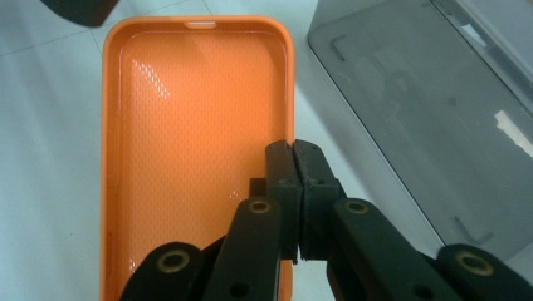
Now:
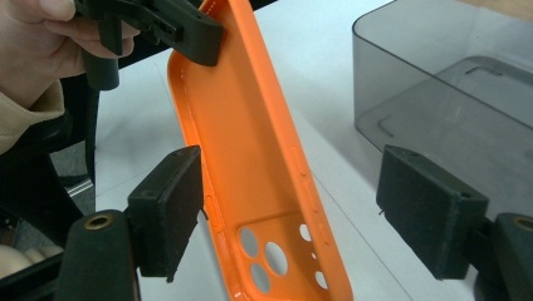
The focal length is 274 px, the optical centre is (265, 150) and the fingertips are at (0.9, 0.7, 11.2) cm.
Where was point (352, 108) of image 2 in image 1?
[310, 20]
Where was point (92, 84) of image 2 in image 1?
out of view
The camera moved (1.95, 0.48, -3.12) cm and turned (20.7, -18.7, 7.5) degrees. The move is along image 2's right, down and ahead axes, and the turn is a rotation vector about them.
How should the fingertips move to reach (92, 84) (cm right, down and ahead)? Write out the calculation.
Match in image 1: out of view, so can't triangulate
Depth by eye ≈ 22.0 cm
Right of the camera ≈ -14.1 cm
Down from the camera ≈ -5.3 cm
Offset = (right, down, depth) - fingertips = (-14.1, -5.3, 22.0) - (0.9, 0.7, 11.2) = (-15.0, -6.0, 10.8) cm
If I closed now, would that point be between the fingertips? no
